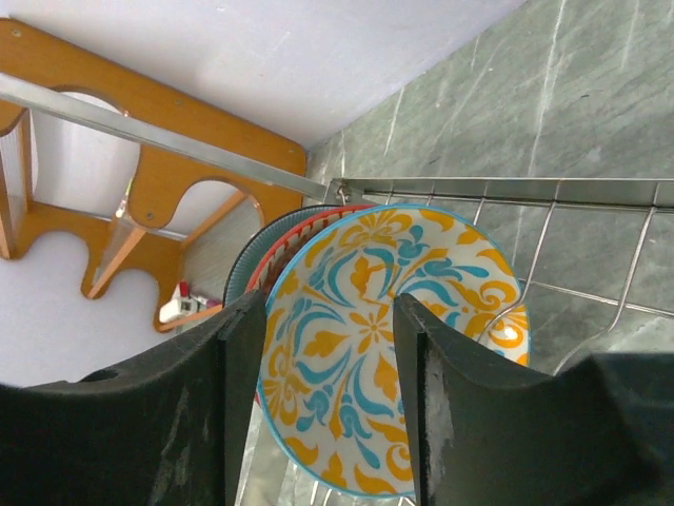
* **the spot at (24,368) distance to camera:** 68.8 centimetres
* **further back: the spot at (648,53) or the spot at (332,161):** The spot at (332,161)
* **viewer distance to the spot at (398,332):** 12.9 centimetres
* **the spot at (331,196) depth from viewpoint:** 28.8 centimetres
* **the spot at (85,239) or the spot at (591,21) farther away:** The spot at (85,239)
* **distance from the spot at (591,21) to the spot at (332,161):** 26.7 centimetres
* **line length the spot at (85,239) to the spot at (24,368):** 23.7 centimetres
